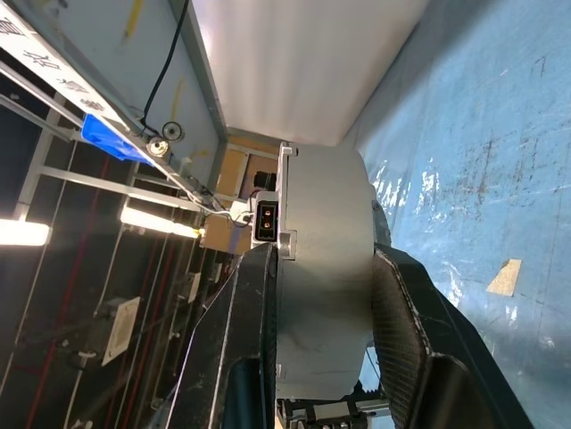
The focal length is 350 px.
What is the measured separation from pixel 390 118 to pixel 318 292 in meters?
0.639

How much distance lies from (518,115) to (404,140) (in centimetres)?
27.4

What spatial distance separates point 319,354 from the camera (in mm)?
95

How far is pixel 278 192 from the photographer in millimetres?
108

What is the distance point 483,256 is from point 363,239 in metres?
0.221

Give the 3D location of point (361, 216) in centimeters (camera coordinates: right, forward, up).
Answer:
(2.1, 9.5, 0.0)

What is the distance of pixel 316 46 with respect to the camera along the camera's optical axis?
0.764m

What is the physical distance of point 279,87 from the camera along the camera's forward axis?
37.03 inches

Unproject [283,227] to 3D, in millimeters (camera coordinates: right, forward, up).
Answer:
(0, 92, -3)

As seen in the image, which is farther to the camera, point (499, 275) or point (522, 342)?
point (499, 275)

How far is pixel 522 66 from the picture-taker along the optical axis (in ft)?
0.929

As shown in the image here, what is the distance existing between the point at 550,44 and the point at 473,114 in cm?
9.3

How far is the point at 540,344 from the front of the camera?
194mm

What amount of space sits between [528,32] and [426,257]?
21.5 cm

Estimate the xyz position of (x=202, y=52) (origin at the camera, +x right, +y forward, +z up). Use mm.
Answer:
(-159, 701, 329)

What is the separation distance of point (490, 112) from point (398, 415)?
32.1 centimetres

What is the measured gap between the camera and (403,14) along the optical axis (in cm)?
63.8

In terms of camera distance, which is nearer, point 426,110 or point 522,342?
point 522,342

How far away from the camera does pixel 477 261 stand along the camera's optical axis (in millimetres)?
271

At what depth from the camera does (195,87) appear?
808 mm

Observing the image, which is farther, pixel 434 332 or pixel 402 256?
pixel 402 256

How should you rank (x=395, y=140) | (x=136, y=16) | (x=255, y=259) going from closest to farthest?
(x=255, y=259)
(x=136, y=16)
(x=395, y=140)

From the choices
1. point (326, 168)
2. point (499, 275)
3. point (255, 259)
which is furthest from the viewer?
point (499, 275)
